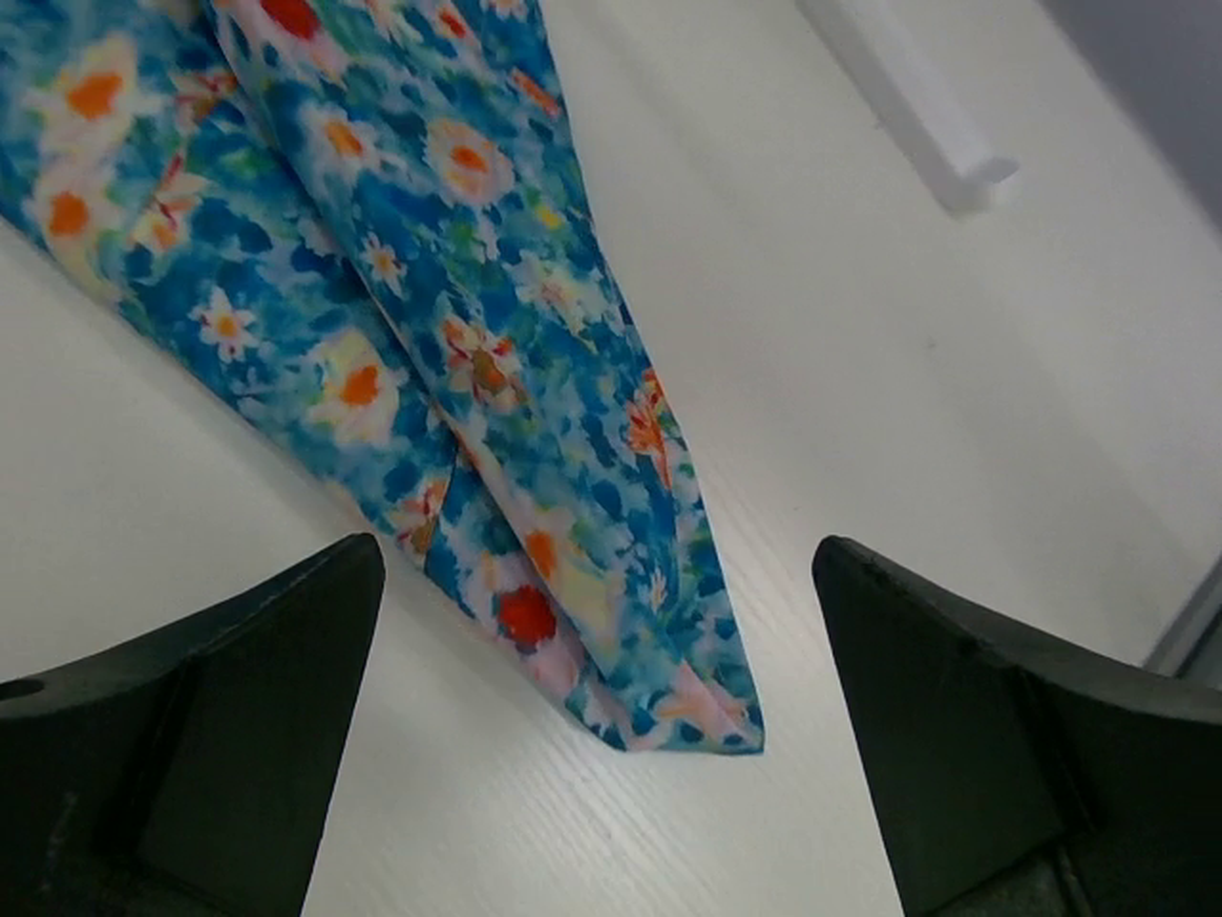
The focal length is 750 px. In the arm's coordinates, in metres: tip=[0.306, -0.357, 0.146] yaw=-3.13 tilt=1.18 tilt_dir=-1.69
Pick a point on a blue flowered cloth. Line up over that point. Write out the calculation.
Blue flowered cloth: pixel (325, 195)
Spot straight below the gripper: (500, 614)
Gap right in the image ≈ -0.071 m
Gap up in the image ≈ 0.124 m
Image right, in the arm's axes = (cos(yaw), sin(yaw)) = (cos(-3.13), sin(-3.13)) = (-1.000, -0.012)
Image up, in the arm's axes = (-sin(yaw), cos(yaw)) = (0.012, -1.000)
Move = gap right × image right + gap up × image up = -0.071 × (-1.000, -0.012) + 0.124 × (0.012, -1.000) = (0.072, -0.123) m
New position = tip + move = (0.306, -0.357) + (0.072, -0.123) = (0.378, -0.480) m
Length of the move = √(0.072² + (-0.123)²) = 0.143 m
Already lined up (within 0.02 m)? 0.143 ≥ 0.02, so no
